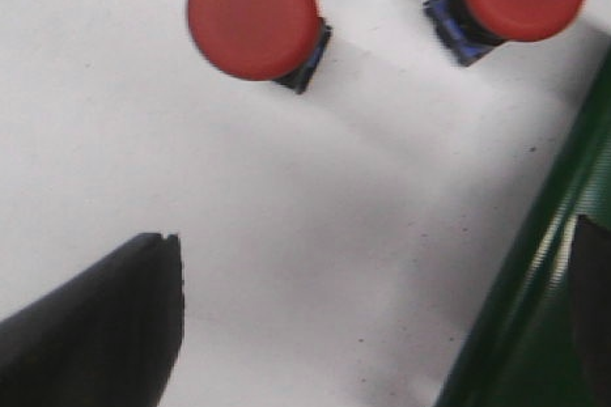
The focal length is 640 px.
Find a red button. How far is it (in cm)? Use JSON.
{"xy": [253, 11], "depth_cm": 18.6}
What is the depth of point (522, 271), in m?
0.198
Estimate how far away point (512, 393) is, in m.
0.194
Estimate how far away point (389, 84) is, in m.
0.262
